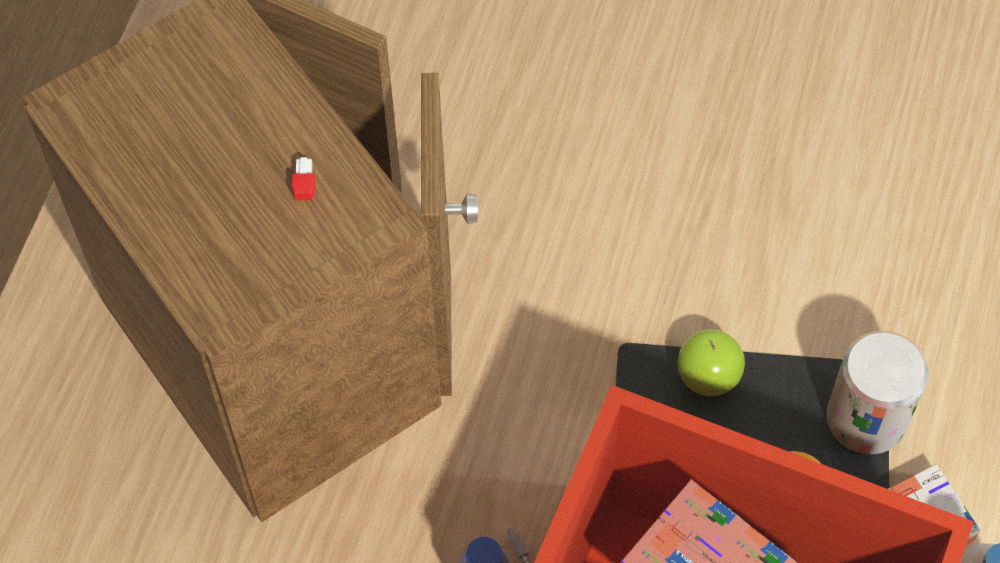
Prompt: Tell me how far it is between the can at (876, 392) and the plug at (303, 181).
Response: Approx. 0.53m.

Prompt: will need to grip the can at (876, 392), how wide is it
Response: Approx. 0.07m.

